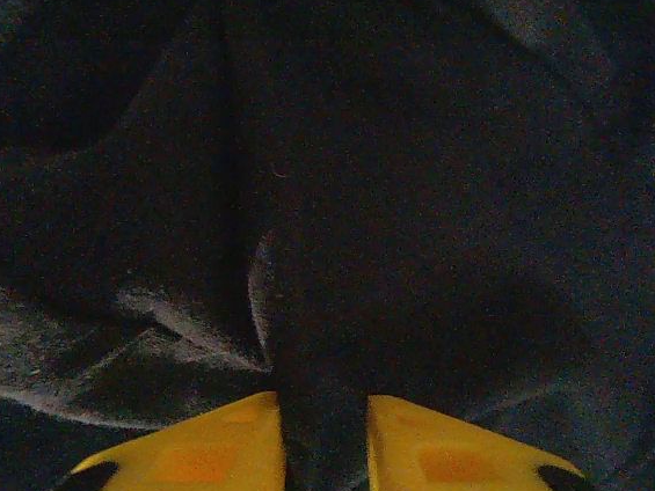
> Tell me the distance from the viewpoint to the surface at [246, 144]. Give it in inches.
3.6 in
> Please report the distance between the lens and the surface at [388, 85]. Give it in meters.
0.104 m
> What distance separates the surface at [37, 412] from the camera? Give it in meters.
0.094 m
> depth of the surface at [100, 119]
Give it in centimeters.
8.6 cm
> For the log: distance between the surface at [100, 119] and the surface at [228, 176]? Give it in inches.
1.0 in
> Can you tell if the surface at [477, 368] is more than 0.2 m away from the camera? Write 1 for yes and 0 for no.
0
